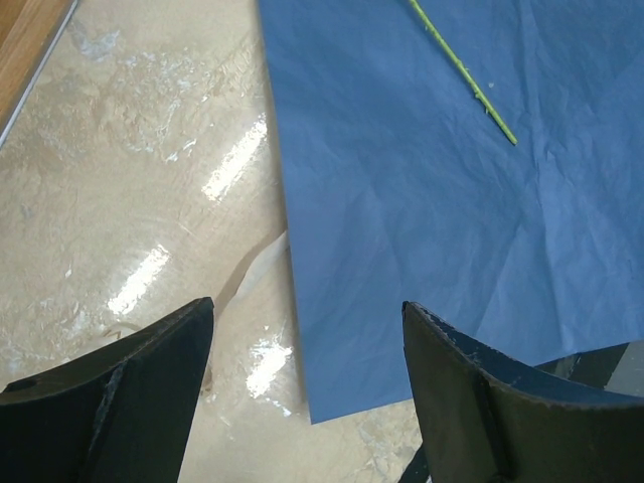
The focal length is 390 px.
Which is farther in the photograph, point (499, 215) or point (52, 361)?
point (499, 215)

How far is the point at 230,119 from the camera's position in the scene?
318 mm

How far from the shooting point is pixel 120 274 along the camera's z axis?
0.974 ft

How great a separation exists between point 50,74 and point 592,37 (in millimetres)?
513

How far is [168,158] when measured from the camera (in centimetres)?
30.6

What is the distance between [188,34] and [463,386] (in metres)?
0.331

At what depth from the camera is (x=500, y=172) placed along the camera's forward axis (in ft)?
1.260

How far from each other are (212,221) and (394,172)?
160 millimetres

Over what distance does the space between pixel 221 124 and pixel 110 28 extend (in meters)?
0.106

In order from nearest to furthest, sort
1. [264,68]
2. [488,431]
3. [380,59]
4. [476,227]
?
[488,431], [264,68], [380,59], [476,227]

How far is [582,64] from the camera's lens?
0.412 m

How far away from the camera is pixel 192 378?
0.405 feet

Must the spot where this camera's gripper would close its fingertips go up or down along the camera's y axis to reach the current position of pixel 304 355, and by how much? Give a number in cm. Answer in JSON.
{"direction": "down", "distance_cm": 6.4}

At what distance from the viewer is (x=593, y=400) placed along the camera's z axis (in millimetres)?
62

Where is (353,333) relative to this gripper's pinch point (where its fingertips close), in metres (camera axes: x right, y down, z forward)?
(0.029, 0.049, 0.178)

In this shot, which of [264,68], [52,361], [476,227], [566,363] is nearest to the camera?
[52,361]

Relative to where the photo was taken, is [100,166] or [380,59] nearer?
[100,166]

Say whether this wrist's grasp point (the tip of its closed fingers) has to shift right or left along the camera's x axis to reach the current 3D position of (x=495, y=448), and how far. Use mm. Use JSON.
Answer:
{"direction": "right", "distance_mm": 38}

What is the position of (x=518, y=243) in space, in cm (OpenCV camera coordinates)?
(18.9, -0.2, 38.8)

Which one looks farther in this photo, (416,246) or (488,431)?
(416,246)

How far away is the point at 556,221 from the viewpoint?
40.1 cm

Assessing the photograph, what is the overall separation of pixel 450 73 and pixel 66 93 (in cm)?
32.4

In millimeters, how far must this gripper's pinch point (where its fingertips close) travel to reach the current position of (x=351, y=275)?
180

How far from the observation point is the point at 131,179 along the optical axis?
29.9 cm

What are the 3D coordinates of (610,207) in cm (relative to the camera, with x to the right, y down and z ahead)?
(30.3, -4.0, 41.6)

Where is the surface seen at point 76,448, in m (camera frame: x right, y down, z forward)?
(-0.043, 0.035, 0.066)

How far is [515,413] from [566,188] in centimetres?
41.4
